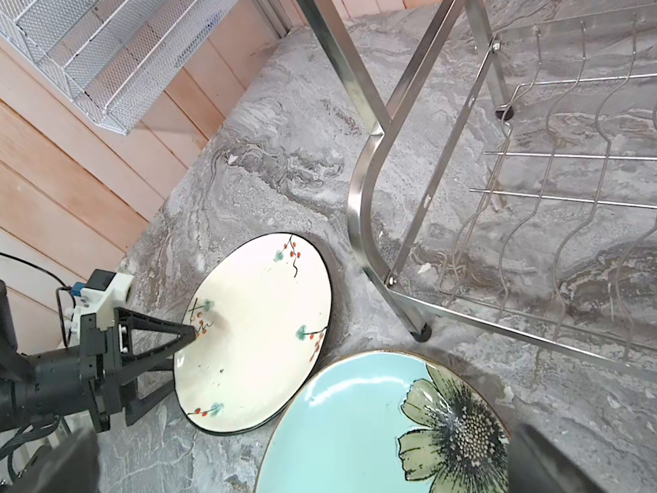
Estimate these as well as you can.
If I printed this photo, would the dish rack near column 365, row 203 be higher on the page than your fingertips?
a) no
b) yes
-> b) yes
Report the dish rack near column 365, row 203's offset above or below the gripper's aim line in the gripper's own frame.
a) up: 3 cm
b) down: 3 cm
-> b) down: 3 cm
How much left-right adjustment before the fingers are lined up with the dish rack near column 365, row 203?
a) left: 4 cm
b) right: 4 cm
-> b) right: 4 cm
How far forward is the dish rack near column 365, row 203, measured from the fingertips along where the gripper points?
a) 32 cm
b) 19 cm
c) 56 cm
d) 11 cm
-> b) 19 cm
